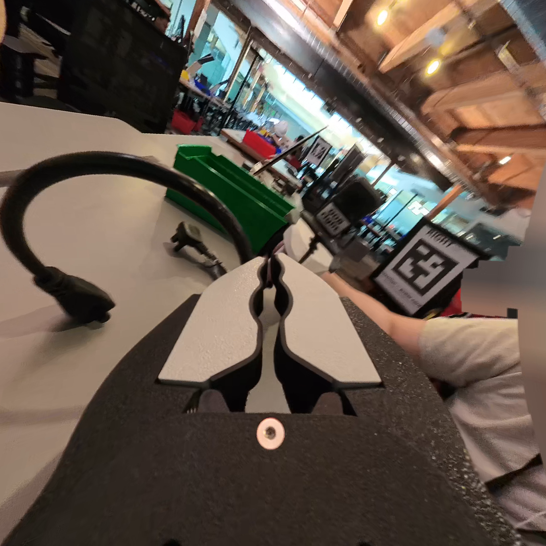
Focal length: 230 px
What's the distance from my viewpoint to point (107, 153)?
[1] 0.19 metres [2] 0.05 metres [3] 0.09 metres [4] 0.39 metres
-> 3
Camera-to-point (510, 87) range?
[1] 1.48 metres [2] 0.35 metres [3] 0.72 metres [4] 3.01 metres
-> 4
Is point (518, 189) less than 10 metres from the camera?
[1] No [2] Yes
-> 2
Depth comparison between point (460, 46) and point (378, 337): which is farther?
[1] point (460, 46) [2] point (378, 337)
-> 1
